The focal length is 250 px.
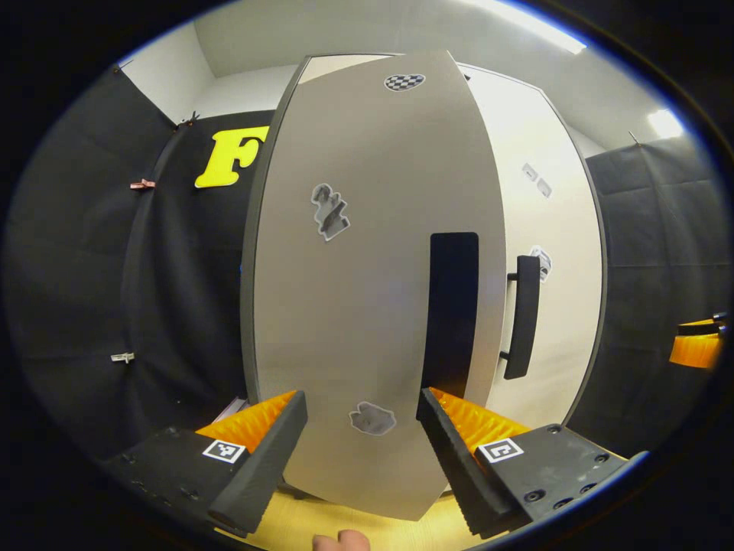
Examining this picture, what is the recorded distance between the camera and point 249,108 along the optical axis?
0.736 meters

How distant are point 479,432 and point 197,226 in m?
0.874

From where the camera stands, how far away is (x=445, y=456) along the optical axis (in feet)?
0.247

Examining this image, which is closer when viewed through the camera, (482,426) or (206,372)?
(482,426)

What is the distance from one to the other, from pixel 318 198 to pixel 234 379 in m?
0.727

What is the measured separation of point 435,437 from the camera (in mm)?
95

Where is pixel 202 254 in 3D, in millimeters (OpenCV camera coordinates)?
(-521, -79, 651)

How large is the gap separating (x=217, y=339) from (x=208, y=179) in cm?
62.3

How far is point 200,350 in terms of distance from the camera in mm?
609

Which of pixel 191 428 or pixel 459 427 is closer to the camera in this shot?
pixel 459 427

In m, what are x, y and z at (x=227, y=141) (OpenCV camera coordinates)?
(-0.538, -0.592, 0.700)

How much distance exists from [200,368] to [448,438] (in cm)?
81.1

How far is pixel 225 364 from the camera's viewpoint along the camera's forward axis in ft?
2.078

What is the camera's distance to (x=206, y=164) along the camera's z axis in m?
0.671

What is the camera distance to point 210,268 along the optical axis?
65.7cm

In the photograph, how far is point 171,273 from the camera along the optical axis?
602 mm

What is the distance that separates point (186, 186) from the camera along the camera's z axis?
0.641 meters

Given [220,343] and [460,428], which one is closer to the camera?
[460,428]

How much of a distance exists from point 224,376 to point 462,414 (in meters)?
0.784

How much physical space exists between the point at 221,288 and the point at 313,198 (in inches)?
24.09

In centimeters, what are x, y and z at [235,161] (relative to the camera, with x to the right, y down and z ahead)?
(-47.5, -47.3, 70.8)
